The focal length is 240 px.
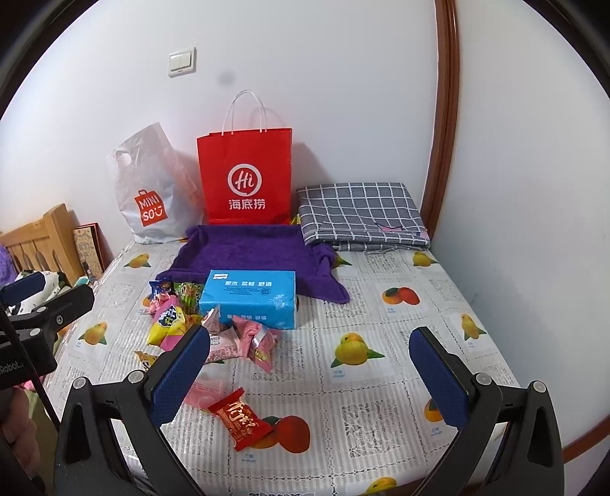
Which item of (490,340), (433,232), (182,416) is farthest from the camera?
(433,232)

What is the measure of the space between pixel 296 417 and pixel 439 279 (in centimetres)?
43.3

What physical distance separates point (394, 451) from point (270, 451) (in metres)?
0.155

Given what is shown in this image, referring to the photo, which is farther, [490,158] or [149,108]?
[149,108]

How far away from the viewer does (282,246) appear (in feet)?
1.870

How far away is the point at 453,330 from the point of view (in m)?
0.363

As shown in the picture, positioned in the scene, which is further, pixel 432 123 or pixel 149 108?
pixel 432 123

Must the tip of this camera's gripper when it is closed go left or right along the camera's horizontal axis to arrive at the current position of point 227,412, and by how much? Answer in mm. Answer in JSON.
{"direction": "left", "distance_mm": 103}

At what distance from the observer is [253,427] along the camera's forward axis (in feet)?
0.733

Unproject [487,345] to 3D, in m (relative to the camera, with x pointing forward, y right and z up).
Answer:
(0.333, 0.338, -0.163)

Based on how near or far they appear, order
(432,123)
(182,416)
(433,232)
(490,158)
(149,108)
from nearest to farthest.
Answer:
(182,416), (490,158), (149,108), (432,123), (433,232)

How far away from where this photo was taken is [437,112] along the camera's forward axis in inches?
22.09

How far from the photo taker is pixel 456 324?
373 mm

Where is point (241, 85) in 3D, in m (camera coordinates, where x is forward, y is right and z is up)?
(0.501, -0.190, 0.483)

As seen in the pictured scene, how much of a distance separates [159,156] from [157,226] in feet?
0.630

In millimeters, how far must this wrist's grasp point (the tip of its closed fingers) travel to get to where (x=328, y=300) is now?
308

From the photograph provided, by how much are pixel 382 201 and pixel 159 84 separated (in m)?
0.781

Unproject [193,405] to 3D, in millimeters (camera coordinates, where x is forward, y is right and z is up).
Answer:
(238, -153, -191)

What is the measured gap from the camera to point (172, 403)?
0.214ft

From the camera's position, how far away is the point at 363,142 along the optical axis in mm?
628

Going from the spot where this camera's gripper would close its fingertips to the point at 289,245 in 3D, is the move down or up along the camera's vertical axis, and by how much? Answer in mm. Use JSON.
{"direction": "up", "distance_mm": 70}

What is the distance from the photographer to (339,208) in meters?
0.632

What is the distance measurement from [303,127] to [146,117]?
50.3 centimetres

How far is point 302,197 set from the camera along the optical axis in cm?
65.1

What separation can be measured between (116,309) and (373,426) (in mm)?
517

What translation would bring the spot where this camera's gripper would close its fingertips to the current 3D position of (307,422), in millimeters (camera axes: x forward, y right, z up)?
(119, -4, -171)

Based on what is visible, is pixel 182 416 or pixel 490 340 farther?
pixel 490 340
